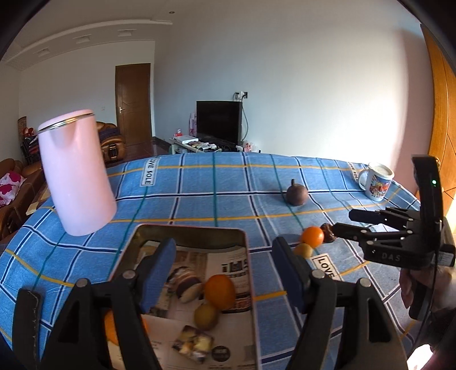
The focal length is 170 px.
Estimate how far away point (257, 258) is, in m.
0.234
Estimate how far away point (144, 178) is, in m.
0.381
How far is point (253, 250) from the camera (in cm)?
24.5
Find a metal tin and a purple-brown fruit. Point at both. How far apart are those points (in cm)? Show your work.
Metal tin: at (188, 234), depth ≈ 23.0 cm
Purple-brown fruit: at (297, 195), depth ≈ 33.9 cm
Difference across the image ≈ 20.8 cm
Depth difference = 33.9 - 23.0 = 10.9 cm
Straight-line distance = √(difference across the image² + depth difference²) = √(20.8² + 10.9²) = 23.5 cm
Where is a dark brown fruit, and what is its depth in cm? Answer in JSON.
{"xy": [187, 286], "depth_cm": 16.0}
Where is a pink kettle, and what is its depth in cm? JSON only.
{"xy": [75, 174], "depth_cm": 20.7}
